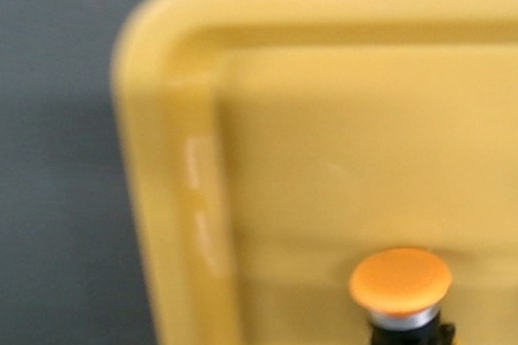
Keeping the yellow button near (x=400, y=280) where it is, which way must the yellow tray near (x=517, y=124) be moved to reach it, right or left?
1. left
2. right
1.
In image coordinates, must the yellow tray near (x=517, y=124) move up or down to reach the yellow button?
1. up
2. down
2.
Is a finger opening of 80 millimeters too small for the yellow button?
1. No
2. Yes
1.
